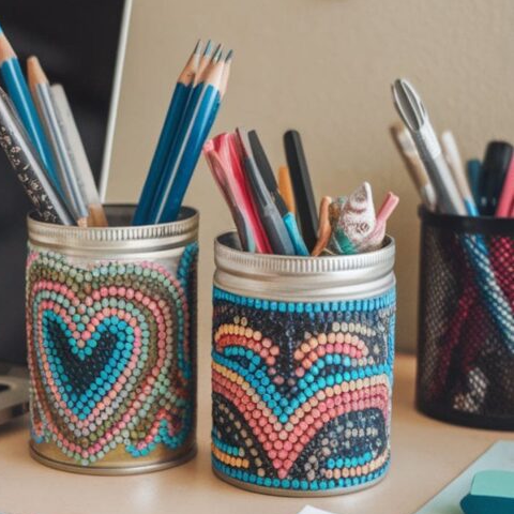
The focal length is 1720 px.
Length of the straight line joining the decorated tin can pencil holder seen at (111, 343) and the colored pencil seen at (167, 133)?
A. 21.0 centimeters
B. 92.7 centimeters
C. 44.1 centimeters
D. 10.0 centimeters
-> D
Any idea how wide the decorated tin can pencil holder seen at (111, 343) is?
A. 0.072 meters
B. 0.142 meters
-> A
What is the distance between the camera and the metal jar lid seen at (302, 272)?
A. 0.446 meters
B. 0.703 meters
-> B
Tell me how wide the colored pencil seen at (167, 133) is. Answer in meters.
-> 0.006 meters
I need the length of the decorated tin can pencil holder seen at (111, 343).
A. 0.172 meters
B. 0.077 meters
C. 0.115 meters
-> C
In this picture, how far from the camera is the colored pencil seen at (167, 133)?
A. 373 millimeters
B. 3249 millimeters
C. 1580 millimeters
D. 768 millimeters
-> D
